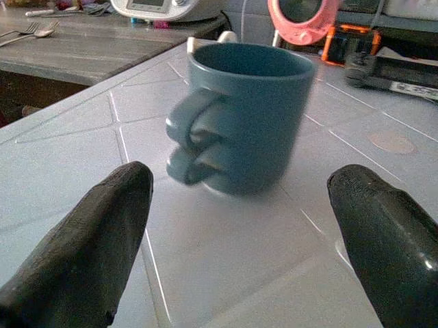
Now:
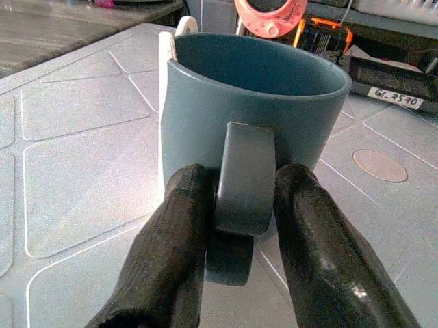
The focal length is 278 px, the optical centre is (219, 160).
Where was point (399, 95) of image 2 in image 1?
[420, 87]
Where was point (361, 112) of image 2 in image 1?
[383, 103]
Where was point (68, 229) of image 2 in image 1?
[155, 170]
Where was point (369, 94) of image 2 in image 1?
[391, 88]
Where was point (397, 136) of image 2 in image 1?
[414, 121]
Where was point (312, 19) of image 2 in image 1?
[341, 26]
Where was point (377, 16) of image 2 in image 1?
[407, 18]
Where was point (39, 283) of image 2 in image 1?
hidden
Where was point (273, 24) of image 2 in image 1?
[306, 33]
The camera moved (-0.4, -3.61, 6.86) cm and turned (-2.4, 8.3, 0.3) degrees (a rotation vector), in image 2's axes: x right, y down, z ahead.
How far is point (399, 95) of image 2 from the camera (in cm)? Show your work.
Match in image 1: (420, 87)
Lens distortion: small
With the camera's turn undone = (420, 87) rotated by (2.4, -8.3, -0.3) degrees = (366, 80)
Parallax in x = 366 - 399 = -33 px
Pixels from centre = 366 - 219 = 147 px
Depth = (focal length * move right - pixels from centre * move ahead) / parallax = (278 * (-0.4) - 147 * 6.86) / (-33) = (-111.2 - 1008.42) / (-33) = -1119.62 / (-33) = 33.9 cm
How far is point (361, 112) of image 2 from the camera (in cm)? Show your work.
Match in image 1: (383, 103)
Lens distortion: small
With the camera's turn undone = (383, 103) rotated by (2.4, -8.3, -0.3) degrees = (334, 94)
Parallax in x = 334 - 361 = -27 px
Pixels from centre = 334 - 219 = 115 px
Depth = (focal length * move right - pixels from centre * move ahead) / parallax = (278 * (-0.4) - 115 * 6.86) / (-27) = (-111.2 - 788.9) / (-27) = -900.1 / (-27) = 33.3 cm
